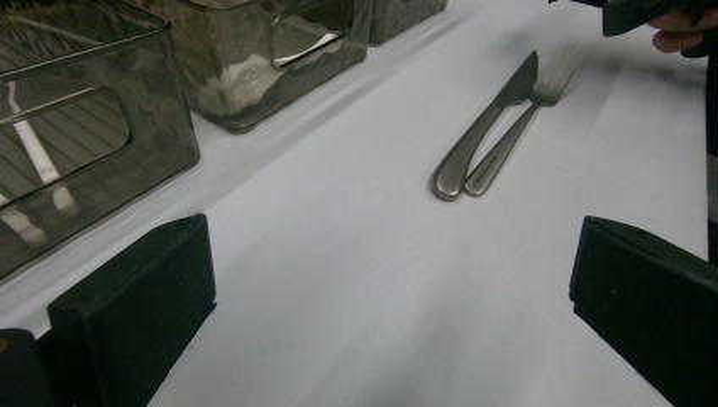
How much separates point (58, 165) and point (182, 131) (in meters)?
0.071

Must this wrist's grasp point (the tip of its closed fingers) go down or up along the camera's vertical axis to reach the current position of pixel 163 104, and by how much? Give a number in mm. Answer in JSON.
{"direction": "up", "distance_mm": 56}

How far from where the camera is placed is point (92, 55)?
0.142 meters

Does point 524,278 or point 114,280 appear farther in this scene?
point 524,278

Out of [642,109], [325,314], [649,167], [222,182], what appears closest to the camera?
[325,314]

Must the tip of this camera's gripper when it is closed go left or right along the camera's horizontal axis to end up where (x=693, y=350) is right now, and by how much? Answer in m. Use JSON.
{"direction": "right", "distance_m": 0.046}

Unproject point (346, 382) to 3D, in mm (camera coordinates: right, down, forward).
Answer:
(-5, 69, 141)

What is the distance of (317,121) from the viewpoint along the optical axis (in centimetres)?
25.1

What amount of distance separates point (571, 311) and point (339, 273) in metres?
0.110

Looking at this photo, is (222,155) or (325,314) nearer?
(325,314)

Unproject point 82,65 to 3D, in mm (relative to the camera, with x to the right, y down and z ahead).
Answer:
(-107, -54, 141)

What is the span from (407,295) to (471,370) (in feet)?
0.131

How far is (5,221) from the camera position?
14.4 centimetres

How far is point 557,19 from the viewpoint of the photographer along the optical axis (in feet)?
1.385

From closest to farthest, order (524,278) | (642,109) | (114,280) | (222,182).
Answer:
1. (114,280)
2. (524,278)
3. (222,182)
4. (642,109)

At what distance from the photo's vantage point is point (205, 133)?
23.4cm

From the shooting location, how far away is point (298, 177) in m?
0.214

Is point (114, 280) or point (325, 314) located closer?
point (114, 280)

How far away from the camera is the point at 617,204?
0.222 m

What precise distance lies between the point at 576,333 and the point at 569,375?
0.021 meters

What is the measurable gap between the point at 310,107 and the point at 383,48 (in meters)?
0.117

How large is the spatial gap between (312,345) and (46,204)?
0.417 feet

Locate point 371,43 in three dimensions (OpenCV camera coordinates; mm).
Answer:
(11, -147, 336)

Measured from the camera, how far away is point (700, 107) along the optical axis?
0.312m

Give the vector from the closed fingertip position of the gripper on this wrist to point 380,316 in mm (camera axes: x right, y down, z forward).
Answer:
(0, 41, 47)

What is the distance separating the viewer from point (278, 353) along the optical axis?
146 mm

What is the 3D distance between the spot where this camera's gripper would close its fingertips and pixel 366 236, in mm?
76
